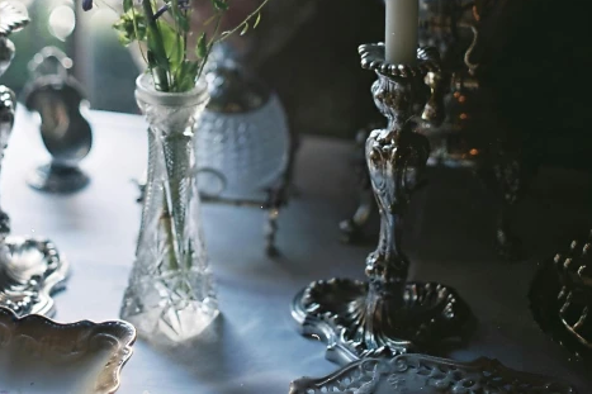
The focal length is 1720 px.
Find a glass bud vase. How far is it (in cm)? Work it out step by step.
Pixel: (171, 224)
Opposite edges: (171, 95), (171, 341)
Size in pixels = 341 − 95 = 246 px
Physical size ≈ 17.2 cm
Distance = focal length × physical size / size in pixels = 1720 × 17.2 / 246 = 120.3 cm
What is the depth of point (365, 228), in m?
1.353
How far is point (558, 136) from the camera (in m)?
1.459
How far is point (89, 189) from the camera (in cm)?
141.7
